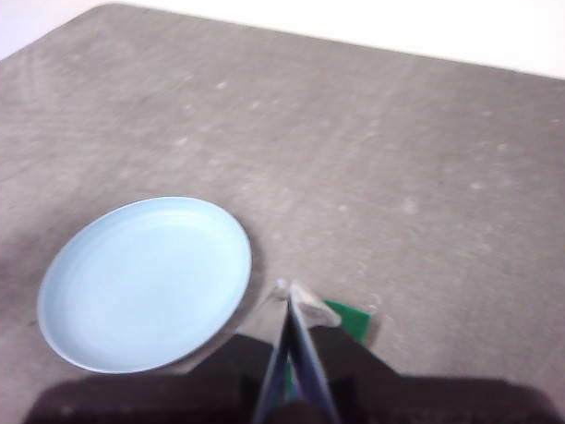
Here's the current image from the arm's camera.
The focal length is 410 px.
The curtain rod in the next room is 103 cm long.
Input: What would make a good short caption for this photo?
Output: Gripper beside a blue plate
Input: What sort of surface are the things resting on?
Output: A mottled grey-brown flat surface
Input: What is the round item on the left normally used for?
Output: Serving food
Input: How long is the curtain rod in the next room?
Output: 103 cm
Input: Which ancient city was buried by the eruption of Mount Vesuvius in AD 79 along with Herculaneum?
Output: Pompeii was buried by that eruption.
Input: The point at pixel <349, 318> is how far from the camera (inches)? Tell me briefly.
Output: Looks like 13.8 in.
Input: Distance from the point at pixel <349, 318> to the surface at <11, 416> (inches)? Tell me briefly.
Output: Somewhere around 11.6 in.
